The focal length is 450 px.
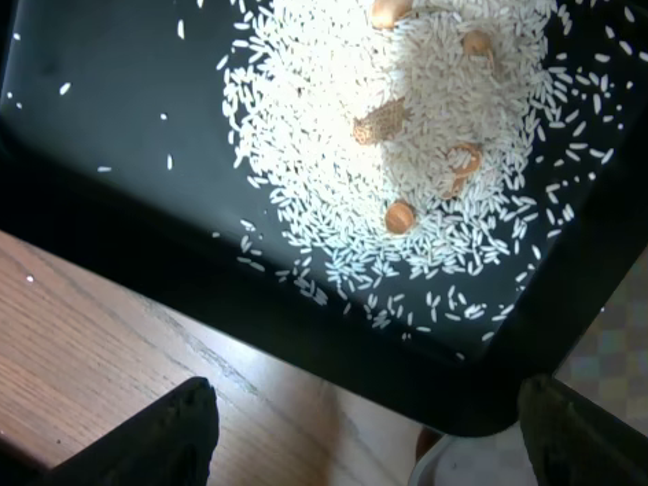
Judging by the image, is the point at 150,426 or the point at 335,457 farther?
the point at 335,457

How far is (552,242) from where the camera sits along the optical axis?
0.606 feet

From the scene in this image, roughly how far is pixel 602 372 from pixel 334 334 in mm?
128

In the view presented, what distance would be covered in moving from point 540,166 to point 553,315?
0.061 meters

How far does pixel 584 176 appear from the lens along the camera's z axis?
175mm

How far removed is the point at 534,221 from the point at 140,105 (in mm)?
176

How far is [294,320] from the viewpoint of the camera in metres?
0.199

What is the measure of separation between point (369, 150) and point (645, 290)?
0.137 meters

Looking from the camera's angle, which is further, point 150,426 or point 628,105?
point 628,105

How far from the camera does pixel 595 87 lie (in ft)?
0.540

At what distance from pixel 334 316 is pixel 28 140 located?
16.0 centimetres

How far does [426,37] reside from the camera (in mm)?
166

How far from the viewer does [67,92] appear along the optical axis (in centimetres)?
20.3

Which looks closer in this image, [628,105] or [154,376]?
[628,105]

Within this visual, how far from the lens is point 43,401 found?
263 millimetres

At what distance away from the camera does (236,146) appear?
0.196 m

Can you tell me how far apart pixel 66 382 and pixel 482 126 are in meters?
0.252

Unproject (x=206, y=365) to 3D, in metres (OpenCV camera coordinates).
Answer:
(-0.061, 0.064, 0.238)

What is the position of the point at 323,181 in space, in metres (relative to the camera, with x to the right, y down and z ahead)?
(0.000, -0.026, 0.193)

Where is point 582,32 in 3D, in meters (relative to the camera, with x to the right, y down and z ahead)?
(0.098, -0.080, 0.160)

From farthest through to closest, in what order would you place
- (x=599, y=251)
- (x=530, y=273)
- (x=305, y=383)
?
1. (x=305, y=383)
2. (x=530, y=273)
3. (x=599, y=251)

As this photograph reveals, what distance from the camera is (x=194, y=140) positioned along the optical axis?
0.199 metres

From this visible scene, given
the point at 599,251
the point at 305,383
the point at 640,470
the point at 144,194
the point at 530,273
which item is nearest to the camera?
the point at 640,470
